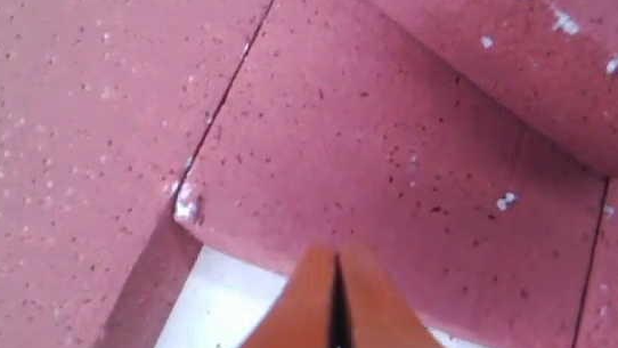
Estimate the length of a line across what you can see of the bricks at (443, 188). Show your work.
True span ~ 11.8 cm
Edge pixels: (234, 84), (587, 261)
Span in the image = sqrt((587 - 234)**2 + (261 - 84)**2) = 395 px
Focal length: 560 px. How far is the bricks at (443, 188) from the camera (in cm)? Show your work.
Distance = focal length * true span / span in the image = 560 * 11.8 / 395 = 16.7 cm
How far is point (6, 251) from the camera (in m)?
0.164
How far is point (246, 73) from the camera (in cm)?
18.3
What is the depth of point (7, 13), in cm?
19.5
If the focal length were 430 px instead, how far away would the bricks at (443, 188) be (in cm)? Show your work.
Distance = focal length * true span / span in the image = 430 * 11.8 / 395 = 12.8 cm
